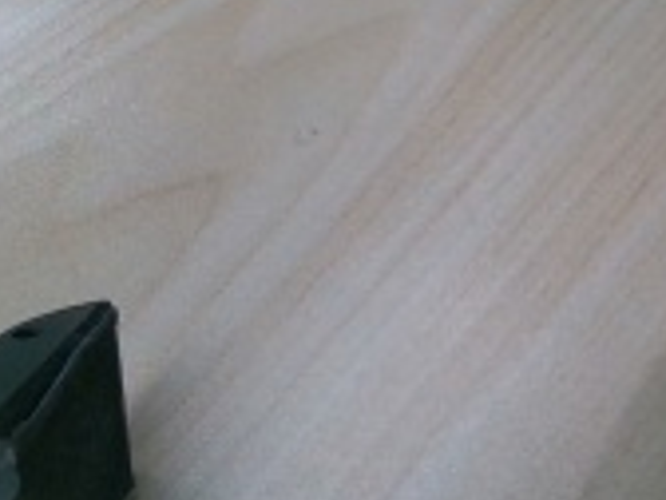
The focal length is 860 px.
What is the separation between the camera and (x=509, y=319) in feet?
0.369

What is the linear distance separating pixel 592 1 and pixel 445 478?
0.278 feet

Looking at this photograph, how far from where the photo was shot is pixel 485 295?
4.50 inches

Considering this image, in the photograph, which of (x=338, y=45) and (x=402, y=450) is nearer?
(x=402, y=450)

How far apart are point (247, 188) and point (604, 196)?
2.02 inches

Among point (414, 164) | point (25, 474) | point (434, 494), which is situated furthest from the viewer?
point (414, 164)

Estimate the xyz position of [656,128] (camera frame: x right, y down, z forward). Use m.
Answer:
(0.049, -0.018, 0.128)

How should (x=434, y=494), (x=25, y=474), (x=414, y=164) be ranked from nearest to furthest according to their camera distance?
(x=25, y=474), (x=434, y=494), (x=414, y=164)

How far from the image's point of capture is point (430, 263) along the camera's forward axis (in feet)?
0.385

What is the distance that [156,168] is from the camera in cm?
12.7

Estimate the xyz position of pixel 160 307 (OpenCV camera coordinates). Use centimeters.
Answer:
(-2.3, 0.8, 11.5)

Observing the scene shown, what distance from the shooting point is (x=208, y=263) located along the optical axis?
0.118 m

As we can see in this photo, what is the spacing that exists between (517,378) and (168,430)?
44 mm

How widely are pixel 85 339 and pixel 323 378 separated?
0.119 ft

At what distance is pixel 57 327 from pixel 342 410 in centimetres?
3.9

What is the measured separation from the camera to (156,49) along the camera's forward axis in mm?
139

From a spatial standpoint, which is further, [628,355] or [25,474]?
[628,355]

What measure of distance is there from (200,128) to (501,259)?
0.161ft

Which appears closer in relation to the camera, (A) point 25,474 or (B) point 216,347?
(A) point 25,474

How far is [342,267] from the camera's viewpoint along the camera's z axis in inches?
4.62

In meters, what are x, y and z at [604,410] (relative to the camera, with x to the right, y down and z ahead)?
(0.034, 0.020, 0.105)

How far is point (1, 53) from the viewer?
0.140m

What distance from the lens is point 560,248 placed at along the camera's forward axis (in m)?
0.118
